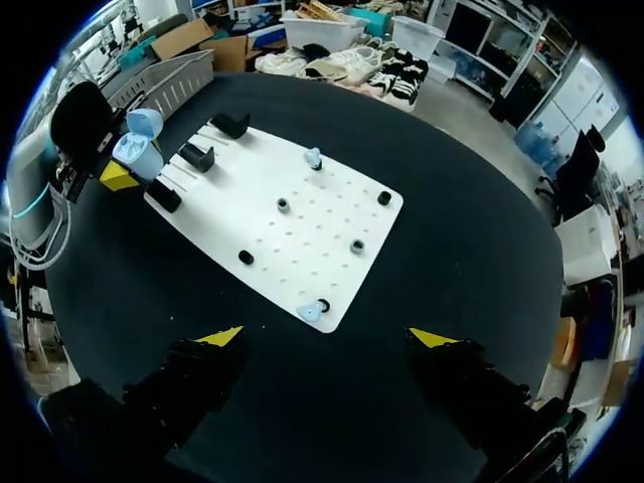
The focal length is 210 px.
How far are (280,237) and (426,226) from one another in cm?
15.4

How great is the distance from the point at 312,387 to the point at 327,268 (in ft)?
0.371

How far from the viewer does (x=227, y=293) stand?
0.186 metres

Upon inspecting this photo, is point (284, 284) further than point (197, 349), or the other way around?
point (284, 284)

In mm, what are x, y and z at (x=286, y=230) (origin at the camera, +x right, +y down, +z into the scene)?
(-38, -20, 196)

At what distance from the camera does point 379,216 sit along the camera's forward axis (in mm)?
205

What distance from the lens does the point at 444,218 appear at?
0.219 meters

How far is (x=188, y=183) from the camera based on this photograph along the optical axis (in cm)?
20.8

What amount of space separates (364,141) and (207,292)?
0.256 m

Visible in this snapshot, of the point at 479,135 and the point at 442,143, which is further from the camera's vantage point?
the point at 479,135

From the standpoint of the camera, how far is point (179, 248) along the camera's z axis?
0.195 metres

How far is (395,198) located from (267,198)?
134 millimetres

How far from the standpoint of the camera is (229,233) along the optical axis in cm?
19.3

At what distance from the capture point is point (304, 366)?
0.562ft

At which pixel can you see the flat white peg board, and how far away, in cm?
(303, 235), 19.5 cm

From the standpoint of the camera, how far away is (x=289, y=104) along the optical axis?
26.5 cm

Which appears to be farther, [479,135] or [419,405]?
[479,135]

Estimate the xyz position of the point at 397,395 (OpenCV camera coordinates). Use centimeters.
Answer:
(7.0, 14.0, 16.4)
